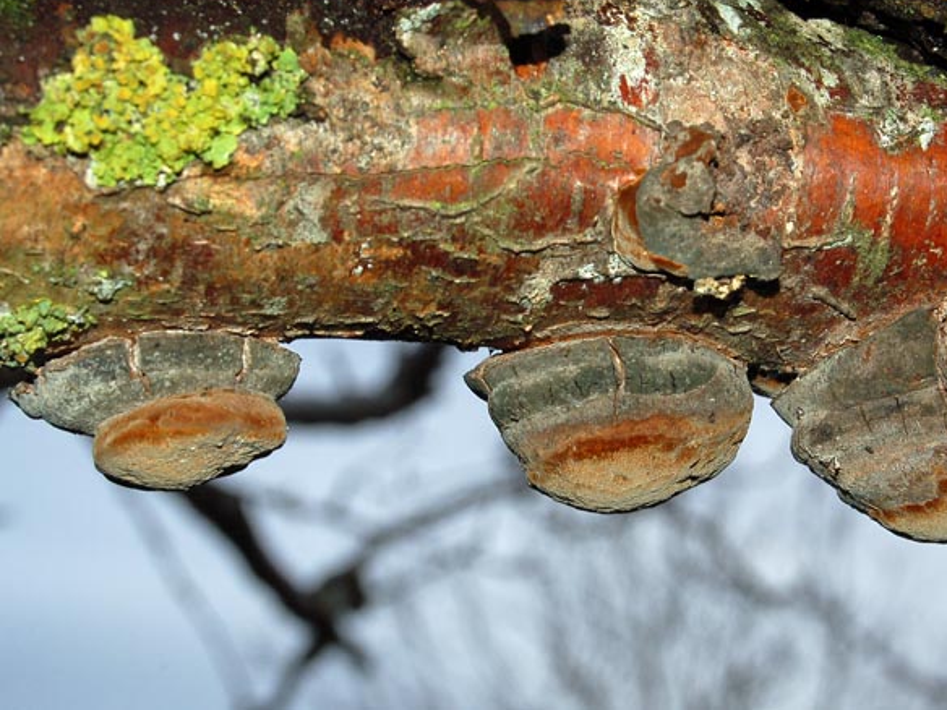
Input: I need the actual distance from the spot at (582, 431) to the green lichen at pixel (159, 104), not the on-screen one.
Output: 3.1in
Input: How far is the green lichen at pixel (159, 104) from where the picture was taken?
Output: 11.1in
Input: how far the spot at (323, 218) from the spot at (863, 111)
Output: 3.2in
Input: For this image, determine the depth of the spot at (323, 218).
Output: 11.4in
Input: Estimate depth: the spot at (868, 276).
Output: 12.3in
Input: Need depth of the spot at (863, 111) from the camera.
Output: 12.1in
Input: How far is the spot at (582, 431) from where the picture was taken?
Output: 12.3in
